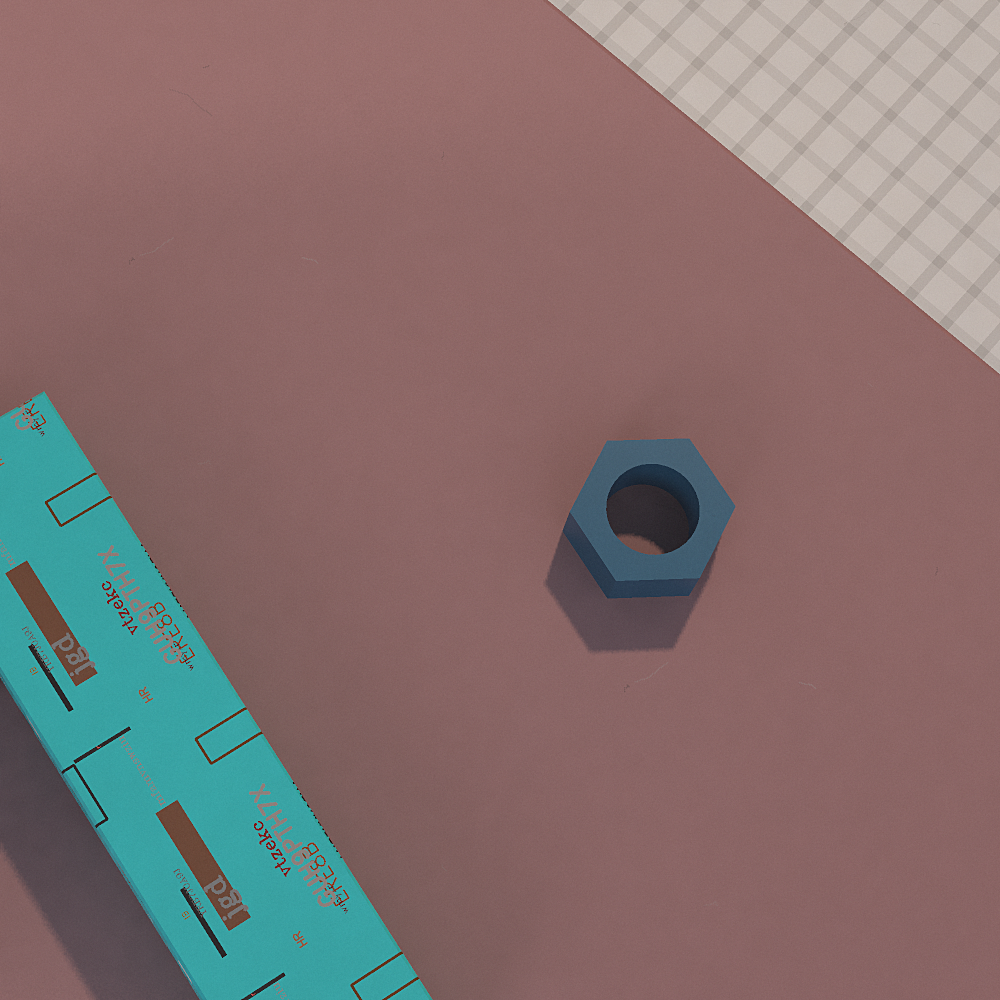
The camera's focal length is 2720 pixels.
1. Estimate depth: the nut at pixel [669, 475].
72.9 centimetres.
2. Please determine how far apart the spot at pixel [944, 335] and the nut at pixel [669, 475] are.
9.4 centimetres.
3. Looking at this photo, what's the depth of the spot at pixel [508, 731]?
72.2 centimetres.
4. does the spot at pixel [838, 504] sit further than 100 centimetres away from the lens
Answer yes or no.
No.
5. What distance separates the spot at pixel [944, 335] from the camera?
76.1 centimetres.
